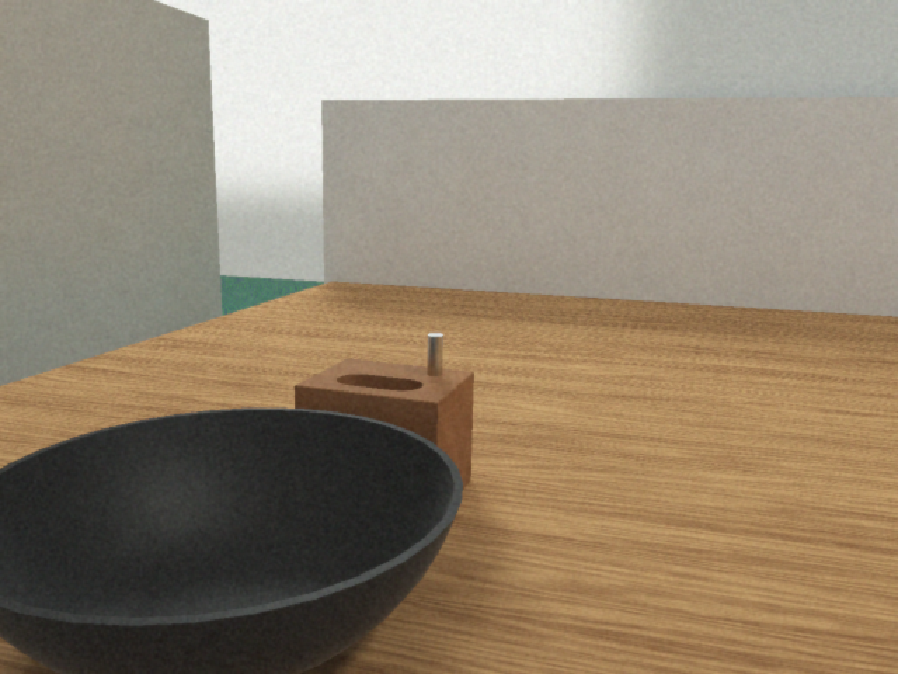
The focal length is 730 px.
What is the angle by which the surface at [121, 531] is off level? 45 degrees
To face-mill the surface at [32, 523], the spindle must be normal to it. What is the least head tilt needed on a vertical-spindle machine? 62 degrees
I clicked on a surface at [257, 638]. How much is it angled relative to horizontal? 70 degrees
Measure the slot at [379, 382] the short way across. 20 mm
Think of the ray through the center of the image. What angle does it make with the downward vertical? 78 degrees
